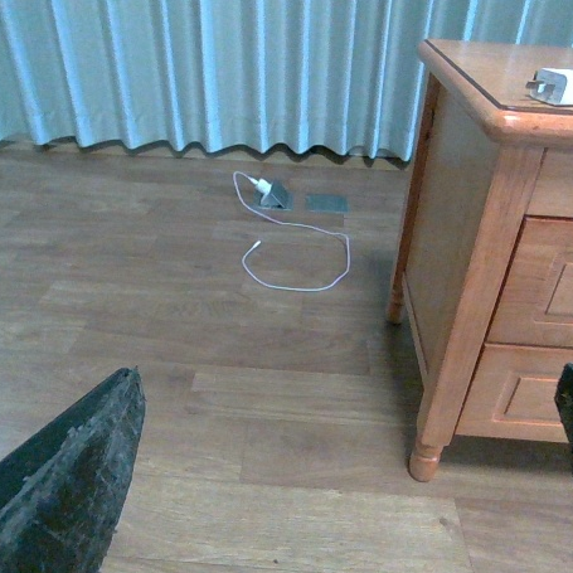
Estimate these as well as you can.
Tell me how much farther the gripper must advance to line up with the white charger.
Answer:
Around 13.6 inches
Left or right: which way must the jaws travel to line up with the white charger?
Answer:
Right
